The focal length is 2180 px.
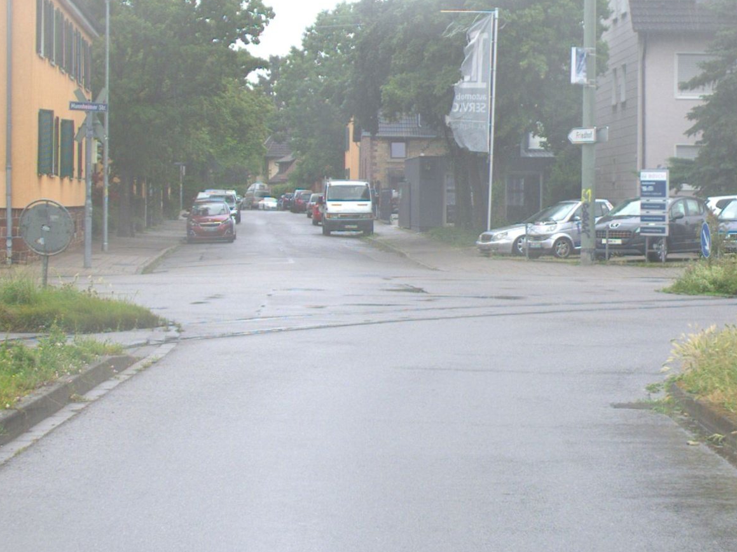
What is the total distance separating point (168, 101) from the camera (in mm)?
74411

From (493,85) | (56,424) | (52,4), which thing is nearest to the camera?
(56,424)

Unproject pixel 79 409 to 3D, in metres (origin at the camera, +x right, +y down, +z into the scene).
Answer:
(-2.04, 0.94, 15.42)

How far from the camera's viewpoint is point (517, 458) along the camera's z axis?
1320cm

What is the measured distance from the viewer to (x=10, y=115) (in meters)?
48.2

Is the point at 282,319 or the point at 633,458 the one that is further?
the point at 282,319

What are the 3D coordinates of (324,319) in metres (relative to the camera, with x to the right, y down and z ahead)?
(-0.54, 0.53, 26.98)

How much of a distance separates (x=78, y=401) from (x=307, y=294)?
18.0 metres

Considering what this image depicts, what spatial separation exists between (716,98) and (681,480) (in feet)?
188

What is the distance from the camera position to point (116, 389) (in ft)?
56.1

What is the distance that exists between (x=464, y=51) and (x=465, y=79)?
980mm

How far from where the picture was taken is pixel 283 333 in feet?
79.9

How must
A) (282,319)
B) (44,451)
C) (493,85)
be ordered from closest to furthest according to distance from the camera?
(44,451) → (282,319) → (493,85)

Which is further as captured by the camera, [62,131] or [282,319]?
[62,131]

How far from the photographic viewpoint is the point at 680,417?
1643cm

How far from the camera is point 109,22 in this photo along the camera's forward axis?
63444mm

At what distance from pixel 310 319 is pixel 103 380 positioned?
10.3 meters

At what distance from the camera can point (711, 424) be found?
51.9 feet

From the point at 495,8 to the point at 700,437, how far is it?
49.8m

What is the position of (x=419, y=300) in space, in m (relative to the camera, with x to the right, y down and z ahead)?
(0.75, 0.35, 31.89)

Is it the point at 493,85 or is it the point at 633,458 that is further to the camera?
the point at 493,85

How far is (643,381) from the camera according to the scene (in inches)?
777

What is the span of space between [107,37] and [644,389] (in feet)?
158
